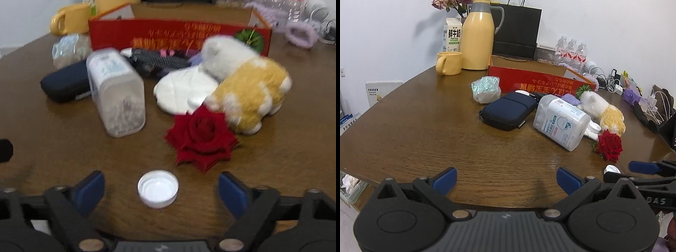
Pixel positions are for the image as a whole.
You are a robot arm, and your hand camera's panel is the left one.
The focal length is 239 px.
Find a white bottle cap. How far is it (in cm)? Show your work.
Position in the image: (158, 189)
Opposite edges: (137, 189), (178, 189)
Size in the image = 178 - 137 = 41 px
Real size ≈ 3.1 cm
Depth = focal length * real size / size in the image = 239 * 3.1 / 41 = 18.1 cm
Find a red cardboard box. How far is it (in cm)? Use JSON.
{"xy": [181, 35], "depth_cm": 38.6}
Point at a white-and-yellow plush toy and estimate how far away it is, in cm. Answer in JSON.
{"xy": [252, 86], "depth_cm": 21.5}
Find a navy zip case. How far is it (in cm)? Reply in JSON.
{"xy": [64, 85], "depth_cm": 28.7}
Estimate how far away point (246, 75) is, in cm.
23.0
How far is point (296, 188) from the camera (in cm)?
17.5
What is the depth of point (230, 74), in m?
0.264
